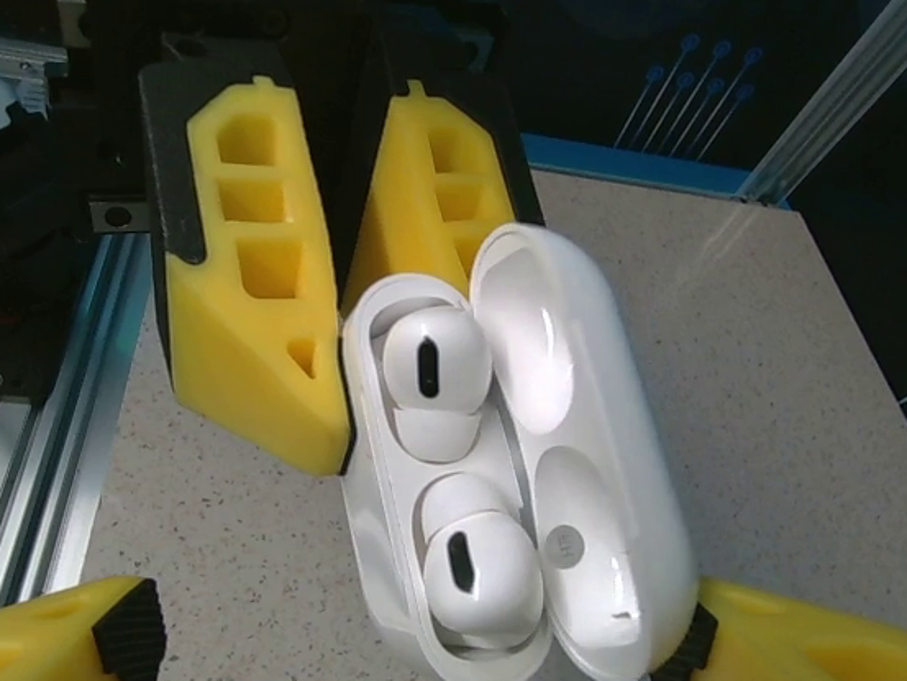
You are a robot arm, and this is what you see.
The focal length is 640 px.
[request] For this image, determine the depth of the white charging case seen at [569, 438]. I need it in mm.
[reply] The white charging case seen at [569, 438] is at a depth of 82 millimetres.
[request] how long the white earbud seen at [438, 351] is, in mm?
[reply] The estimated length of the white earbud seen at [438, 351] is 21 millimetres.
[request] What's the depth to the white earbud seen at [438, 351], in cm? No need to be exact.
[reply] Seen from the camera, the white earbud seen at [438, 351] lies at a depth of 8 centimetres.
